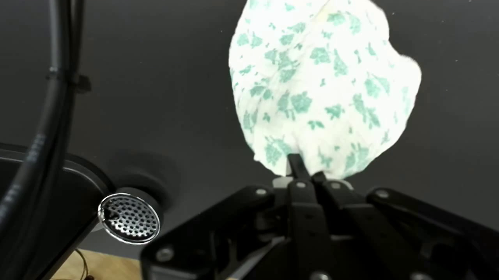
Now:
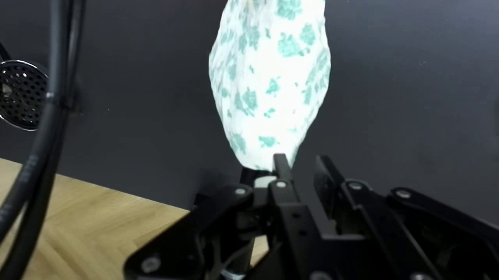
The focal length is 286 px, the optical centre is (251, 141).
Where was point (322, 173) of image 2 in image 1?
on the gripper
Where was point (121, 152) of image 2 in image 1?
hidden
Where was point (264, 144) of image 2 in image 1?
moved
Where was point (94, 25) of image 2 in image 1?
[179, 147]
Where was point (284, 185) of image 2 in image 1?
on the gripper
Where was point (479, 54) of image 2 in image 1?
out of view
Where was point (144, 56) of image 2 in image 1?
[228, 166]
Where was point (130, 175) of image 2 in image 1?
hidden
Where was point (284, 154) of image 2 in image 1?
moved
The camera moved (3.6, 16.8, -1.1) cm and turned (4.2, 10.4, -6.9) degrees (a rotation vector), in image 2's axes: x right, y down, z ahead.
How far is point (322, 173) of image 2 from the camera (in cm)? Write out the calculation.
In image 1: it moves with the camera, so can't triangulate
Depth ≈ 15.7 cm
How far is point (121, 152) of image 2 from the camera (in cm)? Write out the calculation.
In image 1: hidden, so can't triangulate
Depth ≈ 43.1 cm
